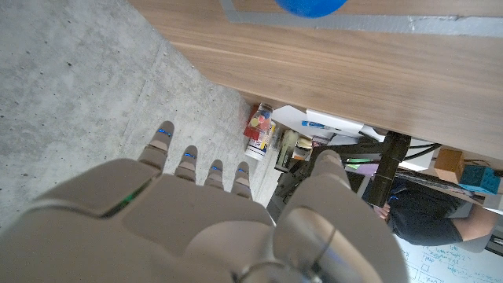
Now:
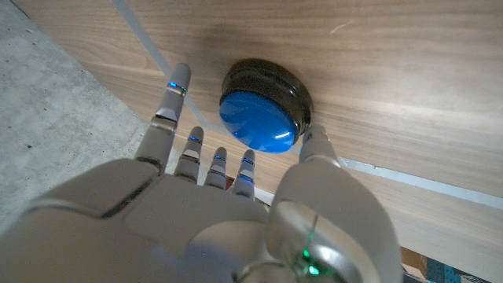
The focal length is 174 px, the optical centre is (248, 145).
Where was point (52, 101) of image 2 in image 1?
[72, 11]
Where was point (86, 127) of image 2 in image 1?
[112, 44]
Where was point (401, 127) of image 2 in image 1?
out of view
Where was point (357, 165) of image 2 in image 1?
[430, 22]
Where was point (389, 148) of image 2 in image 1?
out of view
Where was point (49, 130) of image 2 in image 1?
[80, 47]
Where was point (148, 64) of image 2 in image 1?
out of view
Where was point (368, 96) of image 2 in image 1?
out of view
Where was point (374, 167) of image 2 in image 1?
[456, 18]
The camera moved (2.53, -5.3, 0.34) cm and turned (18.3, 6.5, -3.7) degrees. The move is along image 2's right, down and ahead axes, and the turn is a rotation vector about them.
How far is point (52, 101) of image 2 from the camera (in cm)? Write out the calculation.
Match in image 1: (72, 11)
Lens distortion: small, but non-square pixels can throw off triangulation
Estimated depth: about 28.3 cm
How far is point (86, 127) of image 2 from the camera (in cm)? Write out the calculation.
Match in image 1: (112, 44)
Lens distortion: small, but non-square pixels can throw off triangulation
Estimated depth: about 33.0 cm
